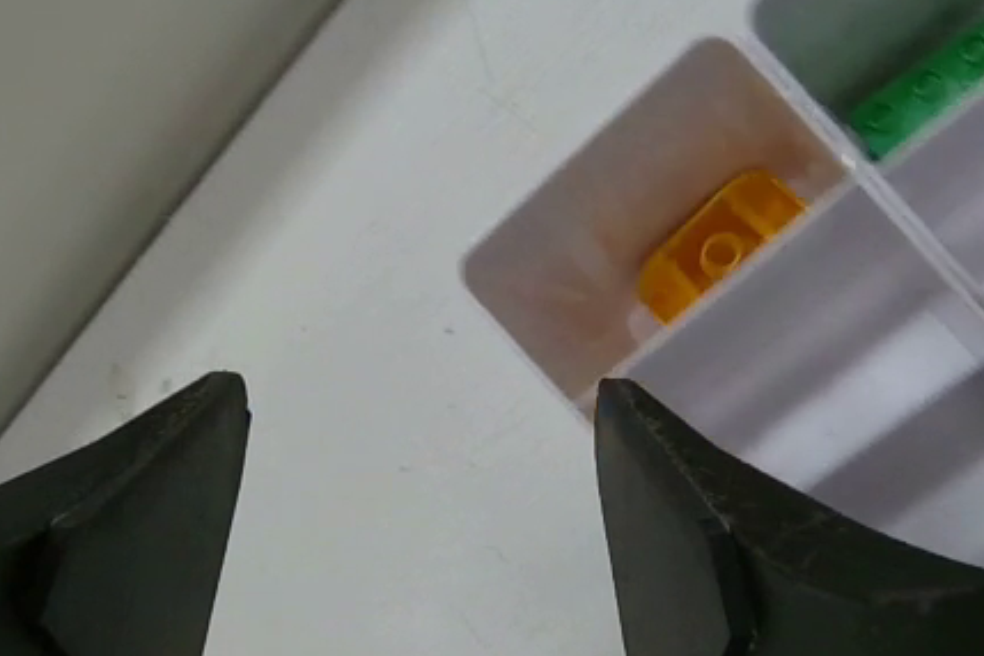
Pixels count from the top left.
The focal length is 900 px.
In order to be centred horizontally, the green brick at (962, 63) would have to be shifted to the left.
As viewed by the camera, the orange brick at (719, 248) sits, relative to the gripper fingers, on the right.
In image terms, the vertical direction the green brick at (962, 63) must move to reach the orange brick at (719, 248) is down.
